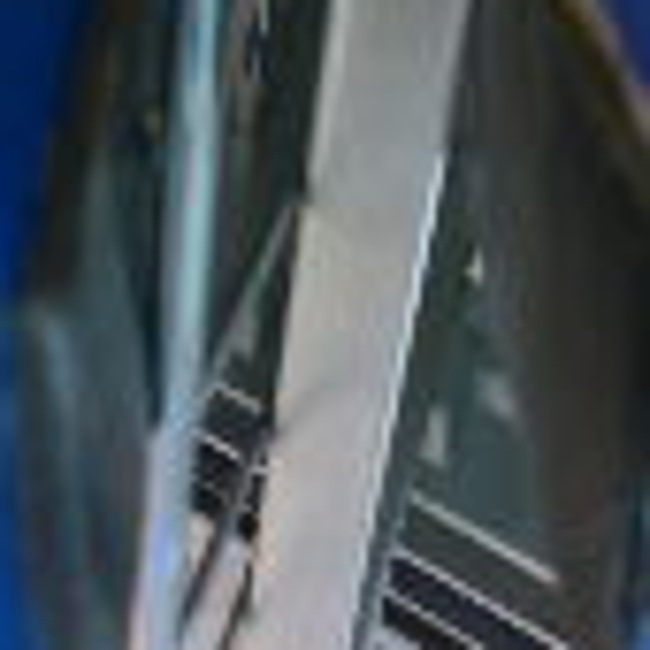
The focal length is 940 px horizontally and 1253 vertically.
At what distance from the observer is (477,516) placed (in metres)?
0.217

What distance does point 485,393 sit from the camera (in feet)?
0.745

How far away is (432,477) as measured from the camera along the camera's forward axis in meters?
0.220

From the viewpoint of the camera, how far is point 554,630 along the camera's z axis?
0.209 meters
